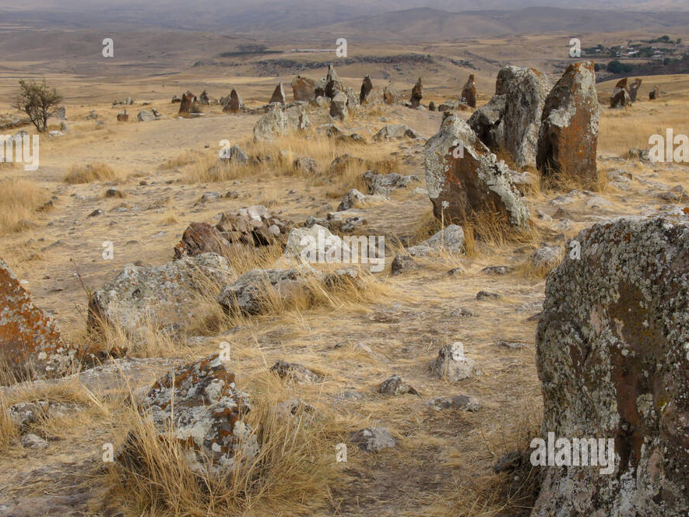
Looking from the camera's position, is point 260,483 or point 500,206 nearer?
point 260,483

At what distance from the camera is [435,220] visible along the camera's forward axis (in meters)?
9.09

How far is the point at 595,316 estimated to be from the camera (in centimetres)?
253

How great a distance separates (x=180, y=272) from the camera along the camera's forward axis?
6.85 m

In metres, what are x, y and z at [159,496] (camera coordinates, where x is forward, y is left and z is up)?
(2.94, 0.79, -1.01)

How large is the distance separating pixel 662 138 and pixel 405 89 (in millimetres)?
47922

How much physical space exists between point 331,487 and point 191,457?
0.64 metres

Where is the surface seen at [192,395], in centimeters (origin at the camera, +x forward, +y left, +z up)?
(336, 74, -67)

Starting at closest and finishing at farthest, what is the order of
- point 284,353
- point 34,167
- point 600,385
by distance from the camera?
point 600,385
point 284,353
point 34,167

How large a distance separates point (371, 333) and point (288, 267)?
201 cm

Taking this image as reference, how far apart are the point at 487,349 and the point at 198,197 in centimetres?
958

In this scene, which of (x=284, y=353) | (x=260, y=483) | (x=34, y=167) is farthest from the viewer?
(x=34, y=167)

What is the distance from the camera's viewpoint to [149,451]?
300 cm

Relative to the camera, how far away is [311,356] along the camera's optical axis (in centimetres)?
490

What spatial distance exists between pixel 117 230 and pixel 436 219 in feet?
18.2

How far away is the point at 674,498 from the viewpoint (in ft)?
6.88

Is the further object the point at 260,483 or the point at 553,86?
the point at 553,86

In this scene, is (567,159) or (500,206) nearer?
(500,206)

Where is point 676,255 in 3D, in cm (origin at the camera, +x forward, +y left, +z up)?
(219, -104, 1)

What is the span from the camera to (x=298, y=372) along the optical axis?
4403 millimetres

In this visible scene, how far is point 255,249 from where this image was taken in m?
8.83

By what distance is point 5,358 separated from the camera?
4851 mm

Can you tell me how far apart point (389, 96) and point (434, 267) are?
66.2 ft
